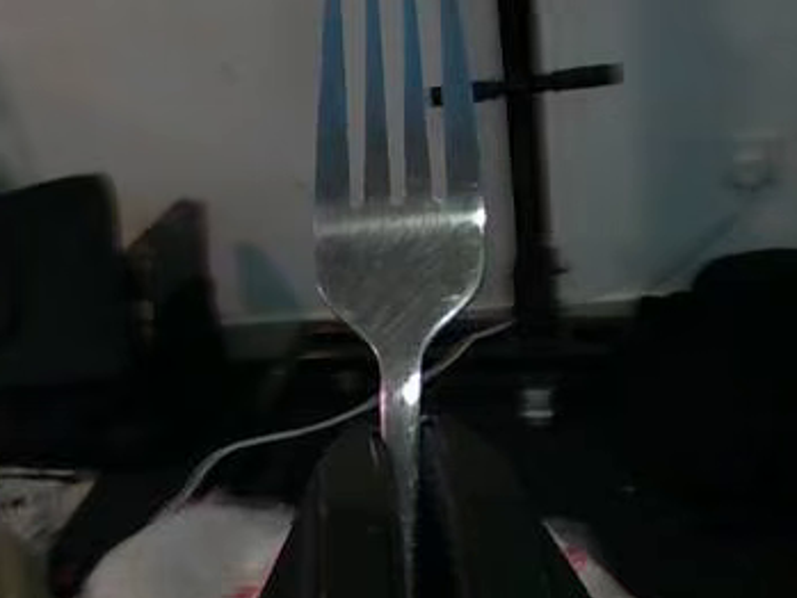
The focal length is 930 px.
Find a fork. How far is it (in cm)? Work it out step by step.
Pixel: (398, 263)
Opposite edges: (319, 286), (481, 276)
Size in the image = sqrt((481 - 319)^2 + (286 - 276)^2) = 162 px
Real size: about 2.0 cm
Depth = focal length * real size / size in the image = 930 * 2.0 / 162 = 11.5 cm
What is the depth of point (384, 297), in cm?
11.6
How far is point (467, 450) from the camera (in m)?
0.09
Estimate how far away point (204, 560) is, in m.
1.00
